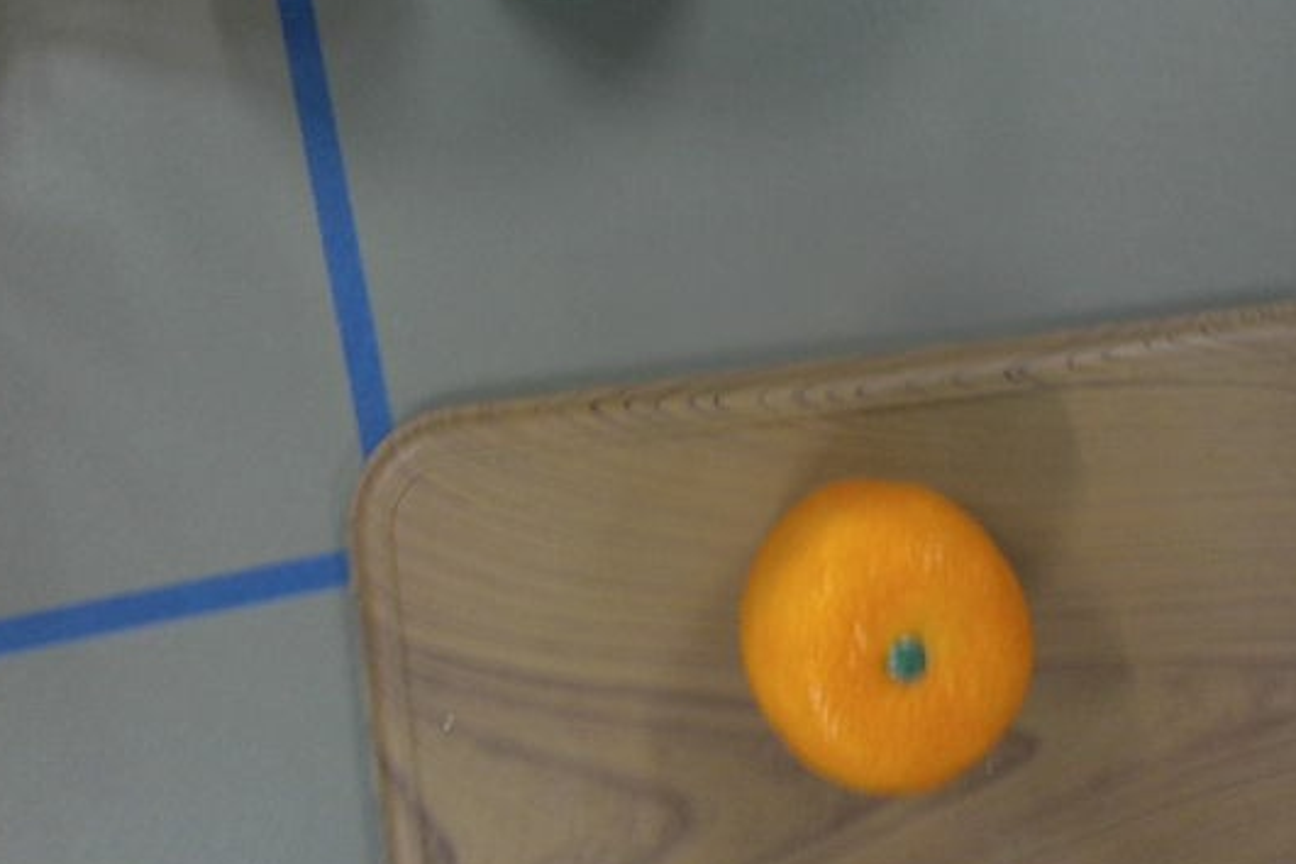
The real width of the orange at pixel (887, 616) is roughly 67 mm.
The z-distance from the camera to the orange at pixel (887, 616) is 261 mm.
